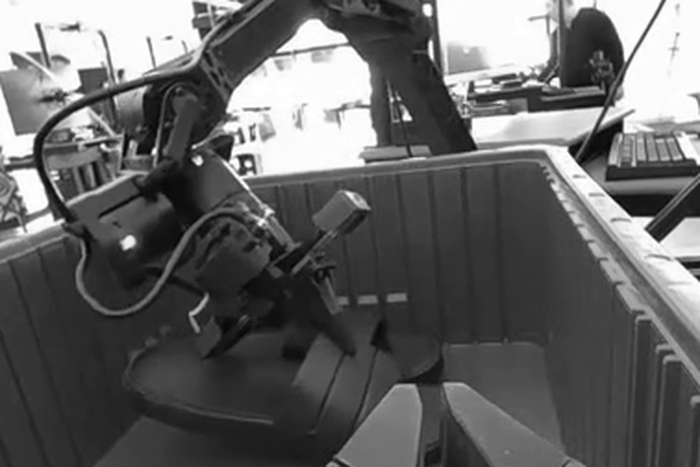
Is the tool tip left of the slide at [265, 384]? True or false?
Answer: False
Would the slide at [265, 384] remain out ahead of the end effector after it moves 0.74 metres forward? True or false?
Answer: False
